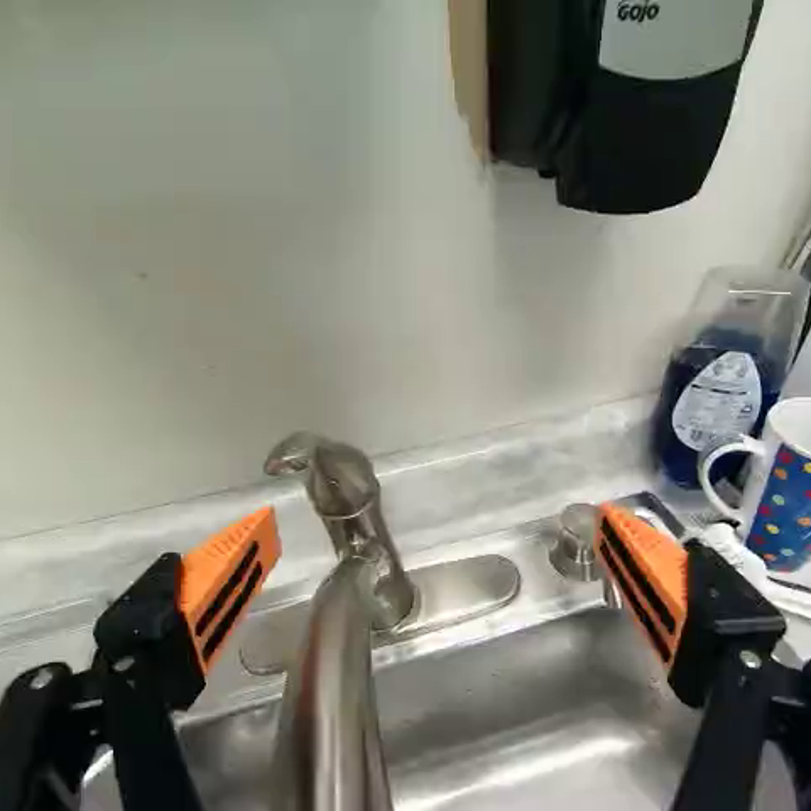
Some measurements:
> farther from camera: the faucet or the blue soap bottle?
the blue soap bottle
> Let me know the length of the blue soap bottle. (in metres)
0.206 meters
